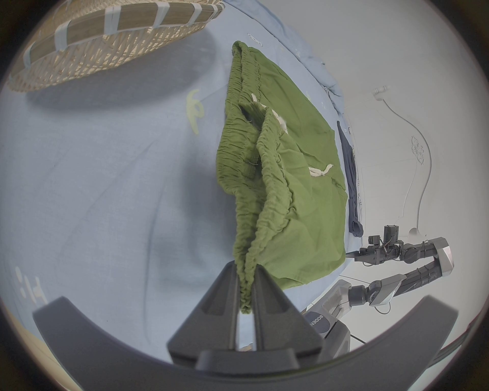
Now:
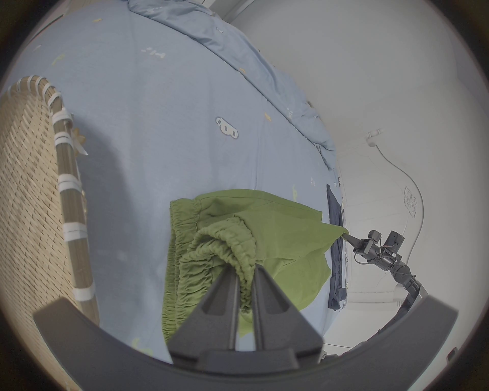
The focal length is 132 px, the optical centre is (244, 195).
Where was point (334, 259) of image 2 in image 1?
[350, 182]
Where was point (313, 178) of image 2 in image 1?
[324, 104]
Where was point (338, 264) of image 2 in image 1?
[353, 189]
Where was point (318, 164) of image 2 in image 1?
[327, 101]
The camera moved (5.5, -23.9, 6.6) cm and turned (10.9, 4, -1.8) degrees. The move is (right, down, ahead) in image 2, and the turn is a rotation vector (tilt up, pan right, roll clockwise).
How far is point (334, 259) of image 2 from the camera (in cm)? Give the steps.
Match in image 1: (350, 182)
Lens distortion: too large to triangulate
Depth ~ 51.1 cm
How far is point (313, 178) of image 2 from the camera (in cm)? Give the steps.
Match in image 1: (324, 104)
Lens distortion: too large to triangulate
Depth ~ 50.8 cm
